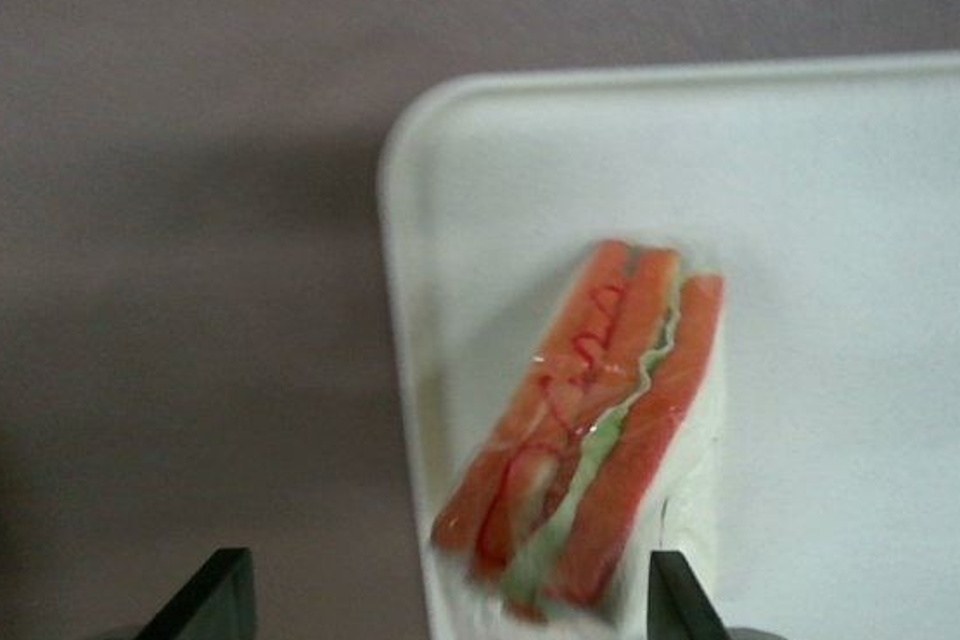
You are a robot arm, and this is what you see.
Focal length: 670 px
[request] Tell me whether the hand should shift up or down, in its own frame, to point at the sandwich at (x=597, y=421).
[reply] up
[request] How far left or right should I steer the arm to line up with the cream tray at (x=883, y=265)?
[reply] right by 137 millimetres
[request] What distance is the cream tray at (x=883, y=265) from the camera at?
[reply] approximately 220 millimetres
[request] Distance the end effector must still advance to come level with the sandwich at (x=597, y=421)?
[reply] approximately 10 millimetres
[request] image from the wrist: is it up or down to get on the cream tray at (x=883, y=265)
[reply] up
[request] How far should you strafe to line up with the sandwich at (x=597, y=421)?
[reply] right by 35 millimetres
